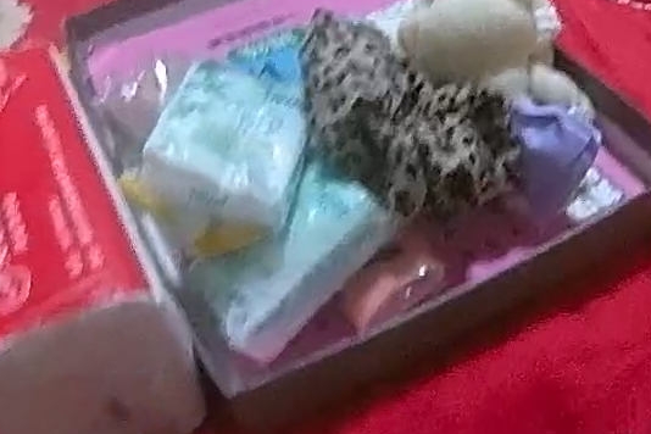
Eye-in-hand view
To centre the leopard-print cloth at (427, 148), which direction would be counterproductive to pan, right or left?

Left

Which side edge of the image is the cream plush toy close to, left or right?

Right

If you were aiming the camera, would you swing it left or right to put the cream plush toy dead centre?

Right

